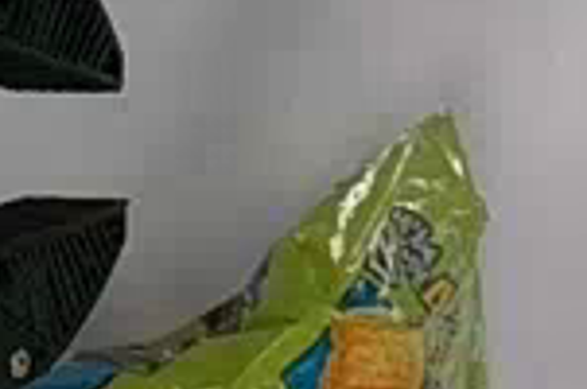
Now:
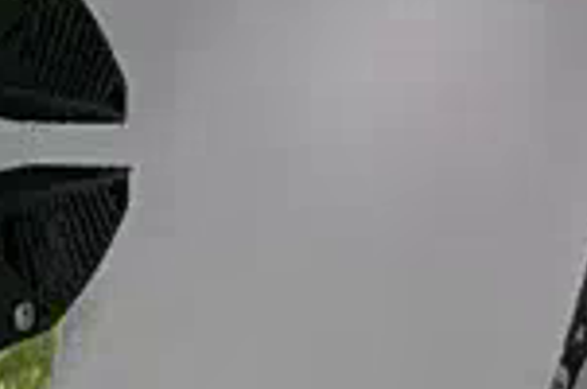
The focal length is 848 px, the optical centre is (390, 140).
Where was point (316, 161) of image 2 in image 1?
[573, 266]
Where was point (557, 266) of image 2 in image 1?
out of view
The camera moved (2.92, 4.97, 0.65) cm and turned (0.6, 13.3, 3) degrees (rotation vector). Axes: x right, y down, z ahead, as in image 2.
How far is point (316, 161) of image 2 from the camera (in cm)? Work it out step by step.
Match in image 1: (573, 266)
Lens distortion: small
With the camera's turn undone = (573, 266) rotated by (-0.6, -13.3, -3) degrees = (380, 268)
Disparity in y = 268 - 161 = 107 px
Pixels from centre = 268 - 140 = 128 px
Depth = (focal length * move down - pixels from centre * move ahead) / disparity = (848 * 4.97 - 128 * 0.65) / 107 = (4214.56 - 83.2) / 107 = 4131.36 / 107 = 38.6 cm
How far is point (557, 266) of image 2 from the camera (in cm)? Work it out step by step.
Match in image 1: out of view, so can't triangulate
Estimated depth ~ 50.5 cm
